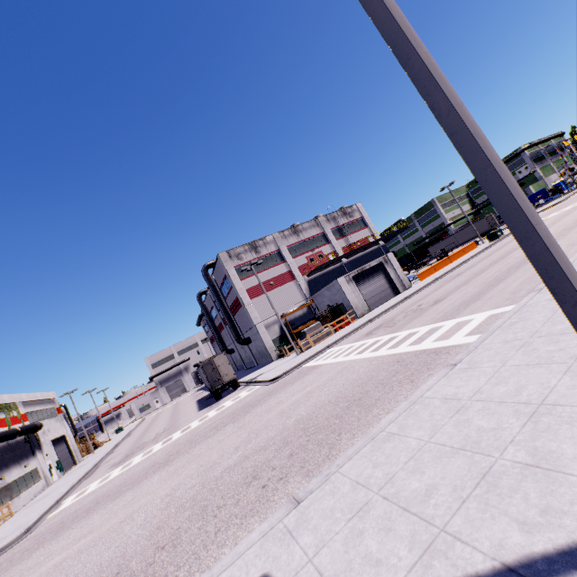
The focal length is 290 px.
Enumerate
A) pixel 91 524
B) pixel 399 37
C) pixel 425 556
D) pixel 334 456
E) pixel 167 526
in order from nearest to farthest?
pixel 399 37 → pixel 425 556 → pixel 334 456 → pixel 167 526 → pixel 91 524

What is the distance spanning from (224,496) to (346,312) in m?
26.3

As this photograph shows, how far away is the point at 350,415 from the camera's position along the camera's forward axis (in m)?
8.52

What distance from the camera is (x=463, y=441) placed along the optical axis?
4551 millimetres

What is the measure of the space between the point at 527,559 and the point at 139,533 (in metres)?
9.66

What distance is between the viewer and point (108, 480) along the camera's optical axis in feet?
59.1

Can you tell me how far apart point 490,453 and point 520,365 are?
8.74 ft

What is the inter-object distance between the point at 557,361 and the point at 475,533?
3.89 meters

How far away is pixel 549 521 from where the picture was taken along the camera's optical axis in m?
2.84

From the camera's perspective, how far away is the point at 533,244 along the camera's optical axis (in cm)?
252

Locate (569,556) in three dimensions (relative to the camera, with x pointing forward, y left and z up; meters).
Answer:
(2.50, -2.43, -2.32)

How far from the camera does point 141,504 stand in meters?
10.5

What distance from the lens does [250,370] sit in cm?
3931

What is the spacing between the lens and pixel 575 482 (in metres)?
3.07

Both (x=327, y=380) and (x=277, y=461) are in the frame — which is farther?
(x=327, y=380)

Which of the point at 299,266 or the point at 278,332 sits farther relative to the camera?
the point at 299,266

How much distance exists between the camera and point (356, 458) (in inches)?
222

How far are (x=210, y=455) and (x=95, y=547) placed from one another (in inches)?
166

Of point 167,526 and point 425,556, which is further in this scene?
point 167,526

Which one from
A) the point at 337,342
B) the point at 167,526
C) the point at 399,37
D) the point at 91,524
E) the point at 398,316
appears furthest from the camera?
the point at 337,342

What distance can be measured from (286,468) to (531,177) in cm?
9642

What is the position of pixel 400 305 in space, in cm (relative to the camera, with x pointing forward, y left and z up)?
(2625, -1021, -152)

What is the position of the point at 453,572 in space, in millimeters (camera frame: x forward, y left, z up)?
(2846, -1623, -2806)
